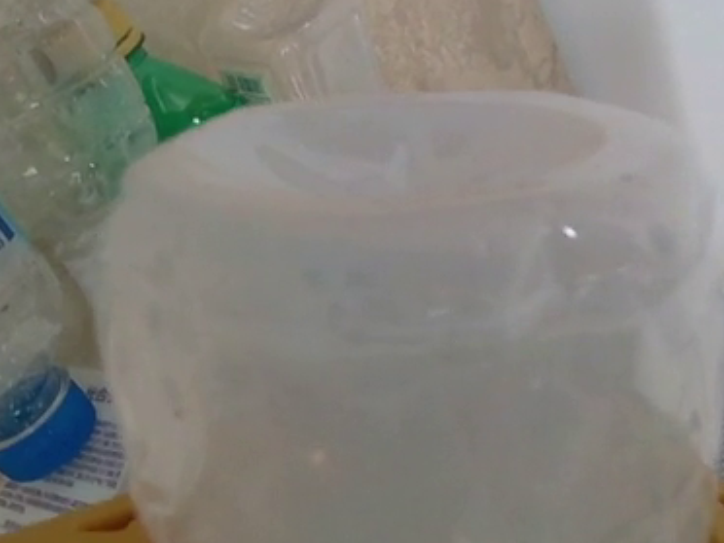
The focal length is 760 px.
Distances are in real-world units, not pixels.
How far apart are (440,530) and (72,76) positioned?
19.0 cm

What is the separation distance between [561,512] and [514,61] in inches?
24.20

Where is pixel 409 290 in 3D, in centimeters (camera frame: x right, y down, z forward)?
(0.4, 0.2, 6.5)

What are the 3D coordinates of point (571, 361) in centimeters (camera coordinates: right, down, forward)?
(1.8, 0.8, 6.6)

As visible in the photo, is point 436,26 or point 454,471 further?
point 436,26

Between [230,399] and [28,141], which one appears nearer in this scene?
[230,399]

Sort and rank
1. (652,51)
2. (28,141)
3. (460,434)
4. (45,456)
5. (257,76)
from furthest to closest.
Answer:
(652,51), (257,76), (45,456), (28,141), (460,434)

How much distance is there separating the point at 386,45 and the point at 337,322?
0.422 m

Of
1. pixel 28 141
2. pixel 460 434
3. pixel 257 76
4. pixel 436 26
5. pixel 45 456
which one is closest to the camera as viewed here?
pixel 460 434

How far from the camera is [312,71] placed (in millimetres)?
308

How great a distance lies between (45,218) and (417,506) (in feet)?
0.641

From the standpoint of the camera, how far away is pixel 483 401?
0.063m

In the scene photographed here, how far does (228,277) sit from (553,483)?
0.112 feet

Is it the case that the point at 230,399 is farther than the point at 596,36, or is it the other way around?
the point at 596,36

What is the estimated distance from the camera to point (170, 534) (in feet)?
0.248

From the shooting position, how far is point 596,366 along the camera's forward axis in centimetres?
6.7

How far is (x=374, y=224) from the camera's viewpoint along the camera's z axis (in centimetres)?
6.9

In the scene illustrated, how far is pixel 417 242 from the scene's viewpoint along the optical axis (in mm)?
67

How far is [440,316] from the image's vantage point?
2.52 inches

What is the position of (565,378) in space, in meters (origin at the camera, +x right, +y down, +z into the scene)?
(0.018, 0.009, 0.065)

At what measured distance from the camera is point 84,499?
23.2 cm

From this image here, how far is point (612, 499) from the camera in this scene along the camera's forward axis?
6.7 cm
